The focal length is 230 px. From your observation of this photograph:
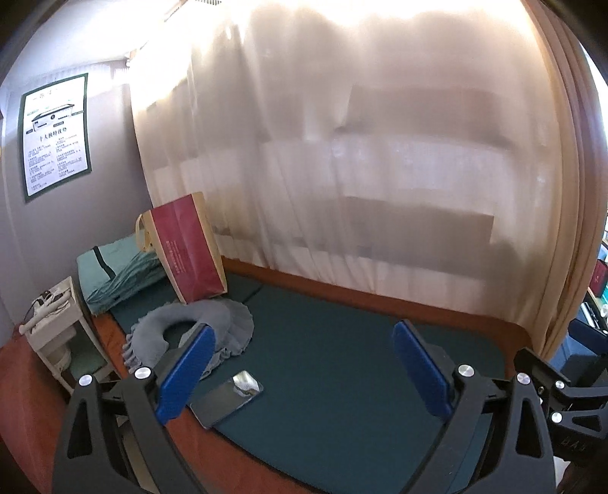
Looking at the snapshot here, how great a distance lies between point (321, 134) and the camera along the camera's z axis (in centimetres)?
56.4

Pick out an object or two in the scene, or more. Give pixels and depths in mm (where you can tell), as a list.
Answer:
- dark green mat (342, 364): 497 mm
- sheer curtain (361, 152): 540 mm
- flat foil wrapper (228, 397): 424 mm
- grey U-shaped pillow (204, 311): 624 mm
- small white cart (56, 326)

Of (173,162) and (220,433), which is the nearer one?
(220,433)

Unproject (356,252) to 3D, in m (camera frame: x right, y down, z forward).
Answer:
(0.160, -0.019, 0.701)

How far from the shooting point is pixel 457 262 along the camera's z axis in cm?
54.3

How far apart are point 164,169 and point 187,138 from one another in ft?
1.00

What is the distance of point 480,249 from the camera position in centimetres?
49.1

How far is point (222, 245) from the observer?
3.417ft

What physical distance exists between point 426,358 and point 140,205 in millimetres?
1633

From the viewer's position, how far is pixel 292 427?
0.36 metres

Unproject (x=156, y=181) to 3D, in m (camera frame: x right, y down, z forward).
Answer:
(-0.856, -0.452, 1.102)

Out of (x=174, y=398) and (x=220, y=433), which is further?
(x=220, y=433)

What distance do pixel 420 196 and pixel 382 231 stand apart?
149 mm

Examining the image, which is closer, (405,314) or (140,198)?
(405,314)

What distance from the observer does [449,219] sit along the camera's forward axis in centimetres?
50.5

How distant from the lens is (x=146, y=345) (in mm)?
506

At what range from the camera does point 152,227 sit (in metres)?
0.59

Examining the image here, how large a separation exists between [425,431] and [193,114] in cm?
121.5
